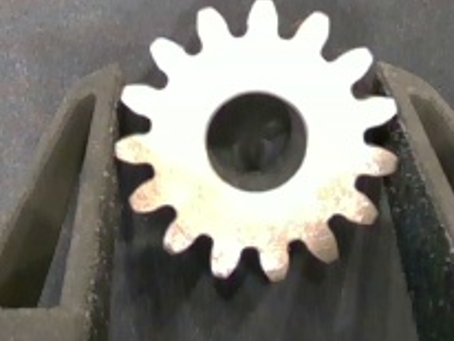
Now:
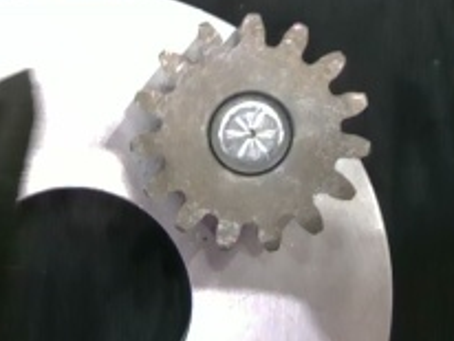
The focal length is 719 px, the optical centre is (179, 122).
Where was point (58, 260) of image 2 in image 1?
out of view
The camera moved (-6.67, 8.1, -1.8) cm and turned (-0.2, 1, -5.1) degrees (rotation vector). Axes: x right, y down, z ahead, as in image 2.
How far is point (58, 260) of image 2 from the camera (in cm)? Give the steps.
Match in image 1: out of view, so can't triangulate
Depth ≈ 16.2 cm
